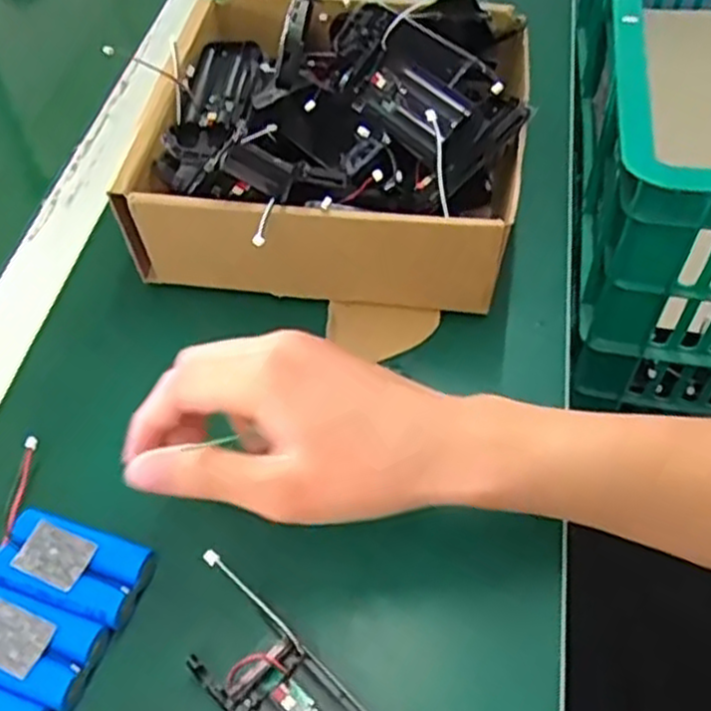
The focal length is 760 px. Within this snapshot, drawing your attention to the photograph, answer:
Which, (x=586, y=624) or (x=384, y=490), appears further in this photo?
(x=586, y=624)

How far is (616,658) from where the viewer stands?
456 mm

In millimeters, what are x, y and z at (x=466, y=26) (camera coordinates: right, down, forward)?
(68, -202, 465)

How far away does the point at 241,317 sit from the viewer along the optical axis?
0.434 metres

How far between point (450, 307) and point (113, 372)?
190 mm

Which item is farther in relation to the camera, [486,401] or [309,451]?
[486,401]

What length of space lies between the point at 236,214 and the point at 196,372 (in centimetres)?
11.5

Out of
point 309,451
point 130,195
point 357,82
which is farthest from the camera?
point 357,82

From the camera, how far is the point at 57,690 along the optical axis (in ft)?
0.997

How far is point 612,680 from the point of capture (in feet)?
1.495

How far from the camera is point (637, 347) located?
0.518 m

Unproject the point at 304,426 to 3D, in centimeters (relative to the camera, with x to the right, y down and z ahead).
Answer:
(-2.0, 2.7, 28.9)

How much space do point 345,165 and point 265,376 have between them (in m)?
0.190

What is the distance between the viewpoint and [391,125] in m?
0.439

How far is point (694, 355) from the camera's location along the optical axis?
514 millimetres

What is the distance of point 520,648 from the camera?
13.07 inches

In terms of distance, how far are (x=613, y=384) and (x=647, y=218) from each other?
0.170m

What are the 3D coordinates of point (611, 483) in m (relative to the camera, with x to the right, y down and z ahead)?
(0.106, 0.053, 0.317)

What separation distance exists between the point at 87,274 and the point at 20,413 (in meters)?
0.104

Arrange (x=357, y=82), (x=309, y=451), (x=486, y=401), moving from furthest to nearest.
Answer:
(x=357, y=82) > (x=486, y=401) > (x=309, y=451)

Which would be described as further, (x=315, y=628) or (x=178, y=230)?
(x=178, y=230)

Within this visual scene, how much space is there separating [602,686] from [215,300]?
0.326 meters

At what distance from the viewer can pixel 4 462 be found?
37.9 cm
